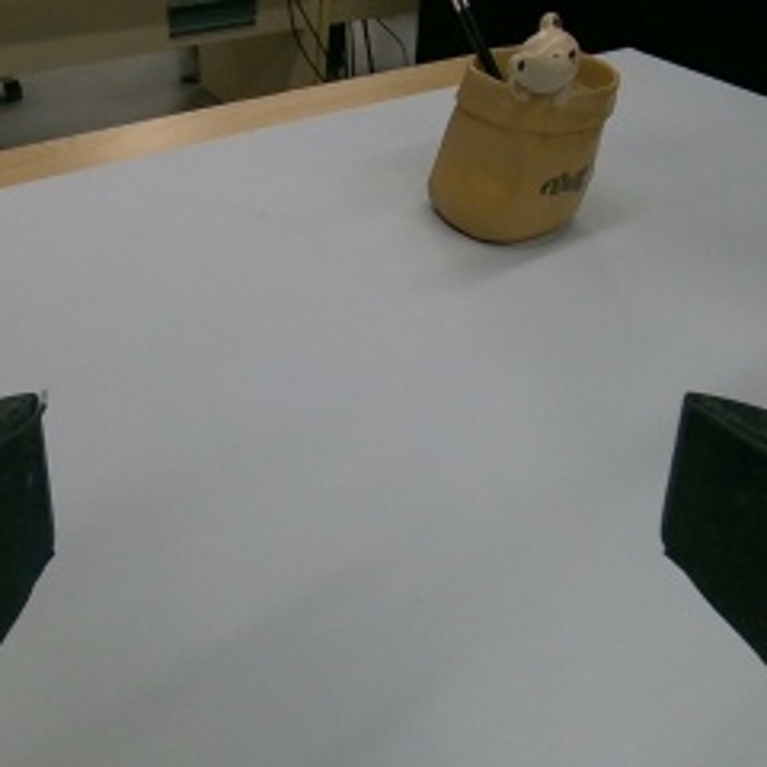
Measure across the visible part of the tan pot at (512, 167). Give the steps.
Actual size ≈ 7.3 cm
Edges: (452, 119), (591, 166)
Size in pixels = sqrt((591 - 452)^2 + (166 - 119)^2) = 147 px
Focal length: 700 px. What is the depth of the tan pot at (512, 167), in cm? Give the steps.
Depth = focal length * actual size / size in pixels = 700 * 7.3 / 147 = 34.8 cm
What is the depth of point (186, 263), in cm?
34.0
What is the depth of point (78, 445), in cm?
25.0
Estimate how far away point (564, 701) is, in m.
0.19
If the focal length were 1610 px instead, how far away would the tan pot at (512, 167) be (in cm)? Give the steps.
Depth = focal length * actual size / size in pixels = 1610 * 7.3 / 147 = 80.0 cm
